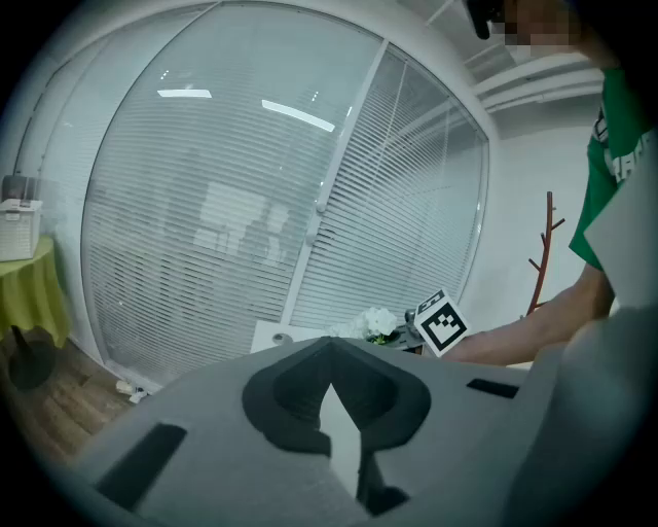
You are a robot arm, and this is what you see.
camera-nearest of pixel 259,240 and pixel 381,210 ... Pixel 259,240
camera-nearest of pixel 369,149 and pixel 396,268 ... Pixel 369,149
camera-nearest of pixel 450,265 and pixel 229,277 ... Pixel 229,277
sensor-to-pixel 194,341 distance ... 0.471 m
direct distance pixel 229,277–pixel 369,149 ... 0.716 m
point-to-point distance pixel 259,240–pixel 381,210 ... 0.485 m
